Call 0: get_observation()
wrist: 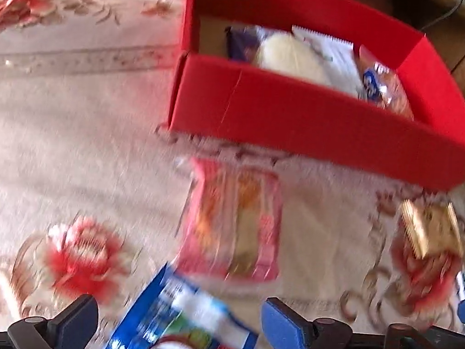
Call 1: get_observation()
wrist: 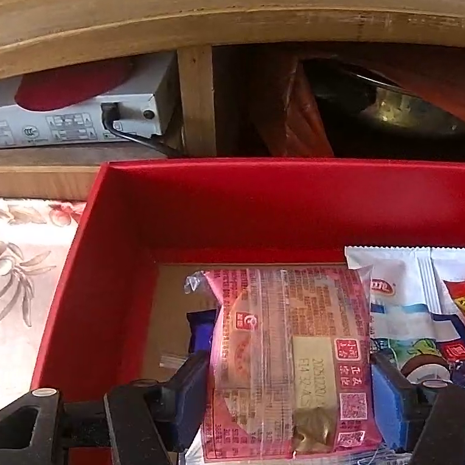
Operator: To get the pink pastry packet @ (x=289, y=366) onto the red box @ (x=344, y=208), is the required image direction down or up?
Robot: up
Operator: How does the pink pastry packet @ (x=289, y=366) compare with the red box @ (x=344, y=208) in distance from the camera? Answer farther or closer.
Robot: closer
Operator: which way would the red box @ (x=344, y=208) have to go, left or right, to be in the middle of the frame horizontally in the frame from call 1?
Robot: left
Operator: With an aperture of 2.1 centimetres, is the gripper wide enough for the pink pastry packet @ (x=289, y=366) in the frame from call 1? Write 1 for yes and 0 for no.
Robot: 0
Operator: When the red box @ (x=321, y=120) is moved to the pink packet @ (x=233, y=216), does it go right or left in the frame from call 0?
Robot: left
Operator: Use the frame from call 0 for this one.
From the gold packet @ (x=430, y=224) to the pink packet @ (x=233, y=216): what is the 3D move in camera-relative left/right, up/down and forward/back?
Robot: left: 18.3 centimetres, up: 0.4 centimetres, back: 5.2 centimetres
